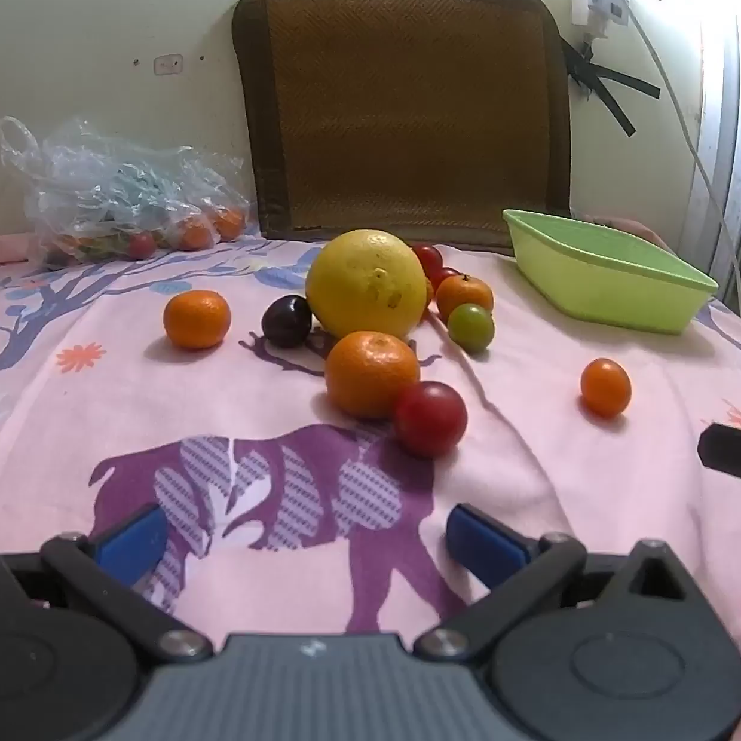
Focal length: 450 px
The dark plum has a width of 2.8 cm.
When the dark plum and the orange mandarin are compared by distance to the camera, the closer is the orange mandarin.
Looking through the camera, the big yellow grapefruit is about 21.2 cm away.
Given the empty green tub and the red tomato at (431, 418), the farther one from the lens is the empty green tub.
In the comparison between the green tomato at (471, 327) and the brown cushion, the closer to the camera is the green tomato.
